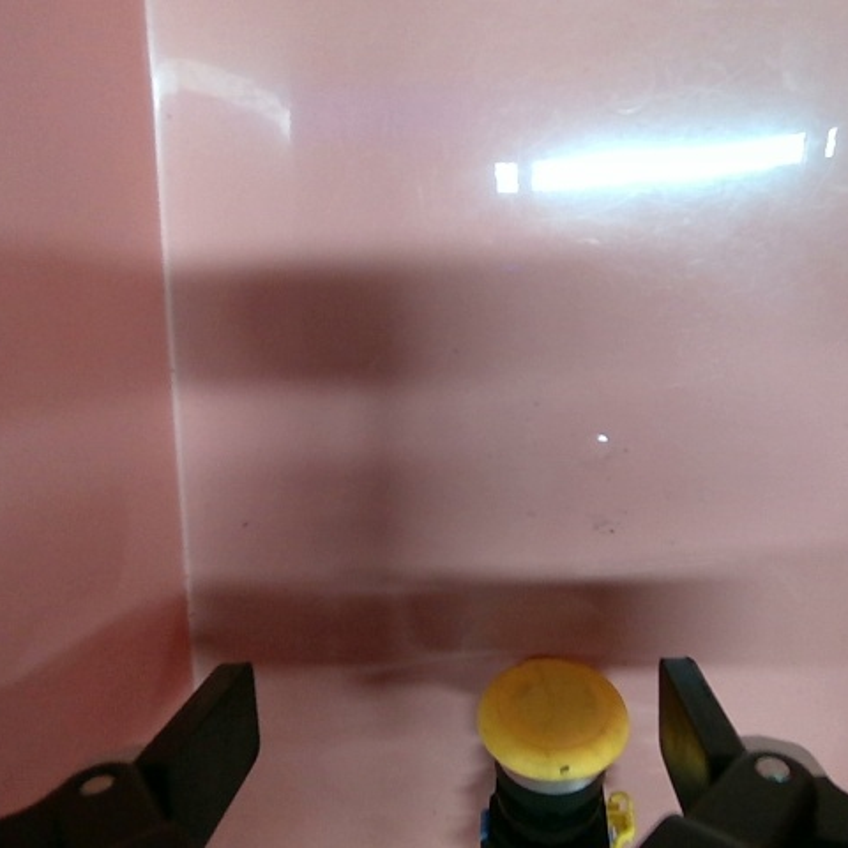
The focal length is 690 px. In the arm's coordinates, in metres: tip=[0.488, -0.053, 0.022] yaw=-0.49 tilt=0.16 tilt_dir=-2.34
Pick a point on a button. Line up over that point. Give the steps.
Button: pixel (552, 728)
Where the gripper would land: (468, 615)
Error right in the picture ≈ 0.023 m
Error up in the picture ≈ -0.015 m
Picture right, in the arm's axes = (cos(yaw), sin(yaw)) = (cos(-0.49), sin(-0.49)) = (0.882, -0.471)
Picture up, in the arm's axes = (-sin(yaw), cos(yaw)) = (0.471, 0.882)
Move = error right * picture right + error up * picture up = 0.023 * (0.882, -0.471) + (-0.015) * (0.471, 0.882) = (0.013, -0.024) m
New position = tip + move = (0.488, -0.053) + (0.013, -0.024) = (0.501, -0.077) m
Distance to move = sqrt(0.013^2 + (-0.024)^2) = 0.027 m
Already lined up (within 0.02 m)? 0.027 >= 0.02, so no
